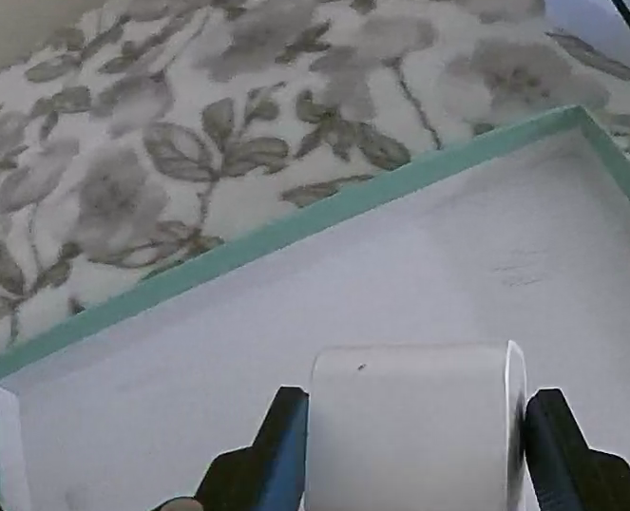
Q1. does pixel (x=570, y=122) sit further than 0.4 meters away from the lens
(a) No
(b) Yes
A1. (a) No

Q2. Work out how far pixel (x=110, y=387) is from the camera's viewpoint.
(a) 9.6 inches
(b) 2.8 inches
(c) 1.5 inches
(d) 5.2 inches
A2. (a) 9.6 inches

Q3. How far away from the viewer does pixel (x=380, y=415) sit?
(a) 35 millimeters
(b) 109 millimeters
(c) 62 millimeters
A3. (b) 109 millimeters

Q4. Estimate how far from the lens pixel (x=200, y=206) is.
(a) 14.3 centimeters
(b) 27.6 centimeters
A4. (b) 27.6 centimeters

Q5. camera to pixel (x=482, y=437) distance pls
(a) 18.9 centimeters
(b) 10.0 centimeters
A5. (b) 10.0 centimeters

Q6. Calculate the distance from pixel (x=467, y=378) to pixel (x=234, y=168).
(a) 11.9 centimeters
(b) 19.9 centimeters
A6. (b) 19.9 centimeters

